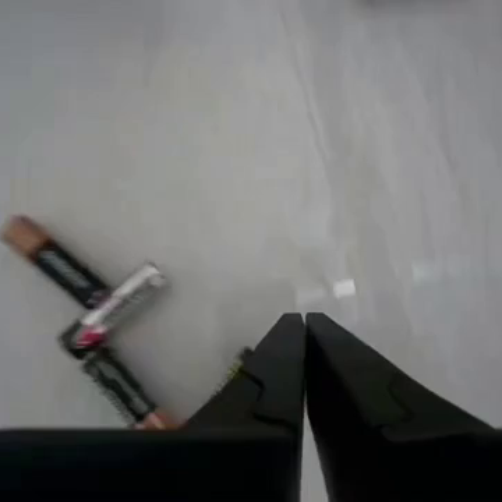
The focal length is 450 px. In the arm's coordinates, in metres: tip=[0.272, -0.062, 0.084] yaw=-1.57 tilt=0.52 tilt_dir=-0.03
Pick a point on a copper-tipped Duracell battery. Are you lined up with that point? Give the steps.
Copper-tipped Duracell battery: at (24, 236)
Going straight down, the gripper lands at: (280, 334)
Error right in the picture ~ -0.105 m
Error up in the picture ~ 0.040 m
Picture right, in the arm's axes = (cos(yaw), sin(yaw)) = (cos(-1.57), sin(-1.57)) = (0.001, -1.000)
Picture up, in the arm's axes = (-sin(yaw), cos(yaw)) = (1.000, 0.001)
Move = error right * picture right + error up * picture up = -0.105 * (0.001, -1.000) + 0.040 * (1.000, 0.001) = (0.040, 0.105) m
Target = tip + move = (0.272, -0.062) + (0.040, 0.105) = (0.312, 0.043) m
Distance to move = sqrt(0.040**2 + 0.105**2) = 0.112 m
Lined up (within 0.02 m)? 0.112 >= 0.02, so no
